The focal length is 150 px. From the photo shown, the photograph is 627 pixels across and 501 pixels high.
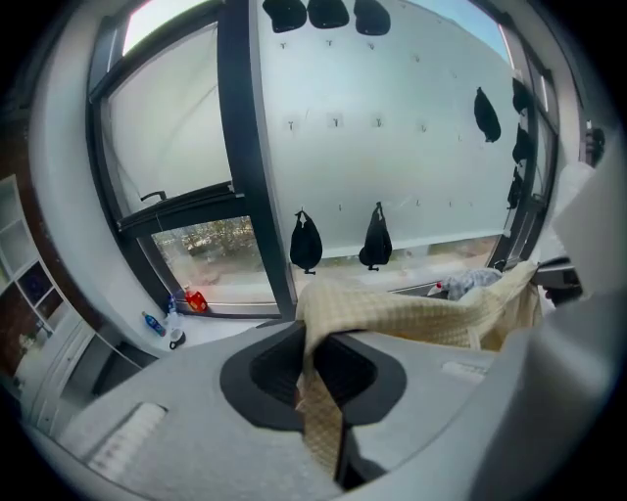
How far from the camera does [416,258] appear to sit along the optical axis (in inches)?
29.25

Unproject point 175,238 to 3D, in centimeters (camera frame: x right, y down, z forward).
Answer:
(-68.4, -5.8, 60.1)

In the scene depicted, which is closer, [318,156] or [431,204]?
[318,156]

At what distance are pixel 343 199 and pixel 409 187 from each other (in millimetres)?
289

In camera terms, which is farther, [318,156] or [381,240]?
[381,240]

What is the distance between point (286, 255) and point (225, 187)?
0.351 m

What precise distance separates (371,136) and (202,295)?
3.952ft

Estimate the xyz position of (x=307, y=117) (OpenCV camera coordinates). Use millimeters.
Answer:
(-11, -436, 395)

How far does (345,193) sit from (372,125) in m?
0.266

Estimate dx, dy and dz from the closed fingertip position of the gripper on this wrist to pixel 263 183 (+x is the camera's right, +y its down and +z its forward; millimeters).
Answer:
(-155, -260, 317)

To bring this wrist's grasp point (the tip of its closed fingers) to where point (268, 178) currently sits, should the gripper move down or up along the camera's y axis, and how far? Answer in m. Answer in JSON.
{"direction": "up", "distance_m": 0.285}

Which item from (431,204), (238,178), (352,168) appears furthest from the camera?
(431,204)

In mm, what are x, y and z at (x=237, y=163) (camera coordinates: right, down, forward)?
(-224, -265, 393)

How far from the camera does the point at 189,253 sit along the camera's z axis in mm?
655

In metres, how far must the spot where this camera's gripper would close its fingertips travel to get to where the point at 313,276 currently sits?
0.632

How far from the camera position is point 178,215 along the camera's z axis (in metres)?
0.471

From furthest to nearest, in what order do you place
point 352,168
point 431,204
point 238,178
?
1. point 431,204
2. point 352,168
3. point 238,178

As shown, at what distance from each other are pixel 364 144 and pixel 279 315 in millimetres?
902

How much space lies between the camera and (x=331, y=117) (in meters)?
0.395

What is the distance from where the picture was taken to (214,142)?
0.388 meters

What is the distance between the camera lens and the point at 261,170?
408 millimetres

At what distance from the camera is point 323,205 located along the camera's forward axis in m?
0.557

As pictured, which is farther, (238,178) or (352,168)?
(352,168)

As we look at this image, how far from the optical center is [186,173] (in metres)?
0.431

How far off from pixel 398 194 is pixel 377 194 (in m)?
0.094

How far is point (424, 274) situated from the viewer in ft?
2.663

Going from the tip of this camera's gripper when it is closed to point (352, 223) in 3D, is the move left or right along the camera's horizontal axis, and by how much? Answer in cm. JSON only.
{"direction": "right", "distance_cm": 16.4}
